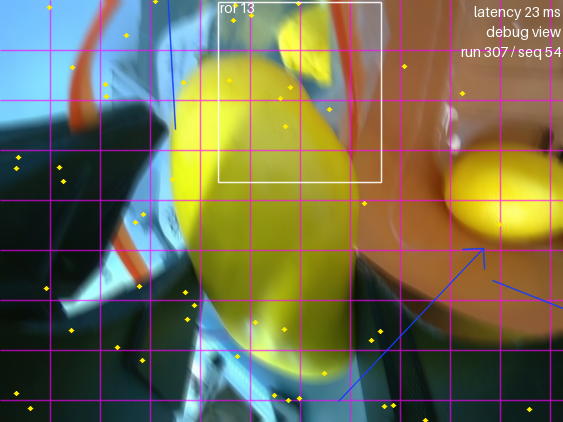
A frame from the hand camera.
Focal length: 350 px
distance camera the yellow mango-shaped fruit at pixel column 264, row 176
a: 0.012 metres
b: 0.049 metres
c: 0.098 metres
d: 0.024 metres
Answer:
c: 0.098 metres
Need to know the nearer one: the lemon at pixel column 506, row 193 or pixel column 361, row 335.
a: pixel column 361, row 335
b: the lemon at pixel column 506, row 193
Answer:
a: pixel column 361, row 335
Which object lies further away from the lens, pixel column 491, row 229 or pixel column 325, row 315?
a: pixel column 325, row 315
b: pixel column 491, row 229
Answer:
b: pixel column 491, row 229
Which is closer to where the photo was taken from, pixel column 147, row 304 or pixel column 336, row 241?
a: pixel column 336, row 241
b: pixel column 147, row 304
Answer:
b: pixel column 147, row 304
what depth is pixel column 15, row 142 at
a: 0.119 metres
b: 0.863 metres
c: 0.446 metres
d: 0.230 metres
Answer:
a: 0.119 metres
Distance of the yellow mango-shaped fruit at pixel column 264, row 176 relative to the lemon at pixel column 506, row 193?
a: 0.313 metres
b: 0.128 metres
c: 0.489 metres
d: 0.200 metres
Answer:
d: 0.200 metres
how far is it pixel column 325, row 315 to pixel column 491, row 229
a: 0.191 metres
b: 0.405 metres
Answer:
a: 0.191 metres
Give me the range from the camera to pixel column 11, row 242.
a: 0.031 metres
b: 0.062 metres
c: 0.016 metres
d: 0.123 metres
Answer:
d: 0.123 metres
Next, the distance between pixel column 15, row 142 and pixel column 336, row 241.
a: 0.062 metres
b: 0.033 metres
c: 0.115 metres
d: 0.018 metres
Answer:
c: 0.115 metres
